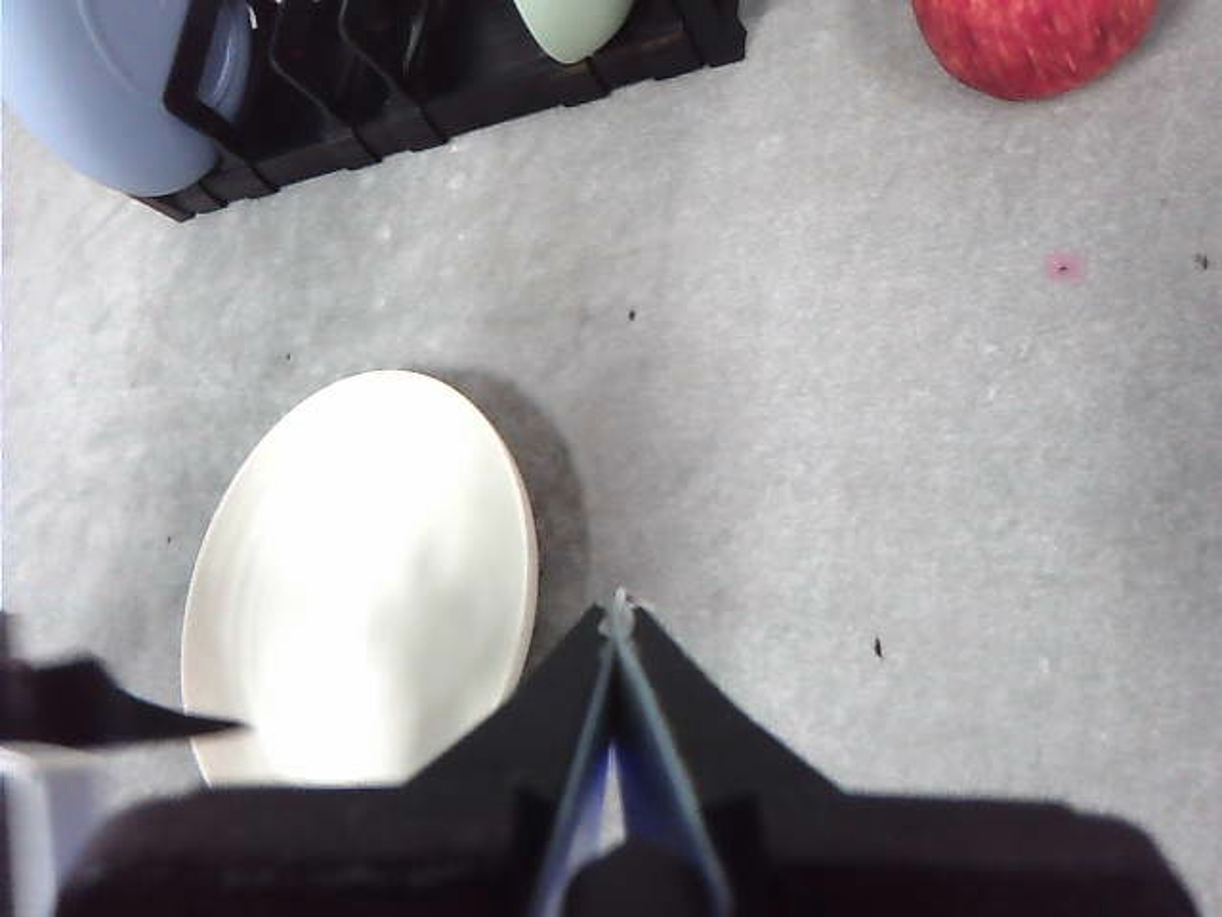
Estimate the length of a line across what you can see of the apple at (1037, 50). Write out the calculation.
Actual span ≈ 6.0 cm
Edge pixels: (930, 50), (1133, 50)
Apparent span = 1133 - 930 = 203 px
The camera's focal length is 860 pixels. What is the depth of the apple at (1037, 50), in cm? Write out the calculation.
Distance from the camera = focal length · actual span / apparent span = 860 · 6.0 / 203 = 25.4 cm
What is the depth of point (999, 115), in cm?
30.1
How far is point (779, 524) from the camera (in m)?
0.30
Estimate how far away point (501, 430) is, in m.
0.38
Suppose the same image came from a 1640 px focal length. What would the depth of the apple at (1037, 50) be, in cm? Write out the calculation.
Distance from the camera = focal length · actual span / apparent span = 1640 · 6.0 / 203 = 48.5 cm
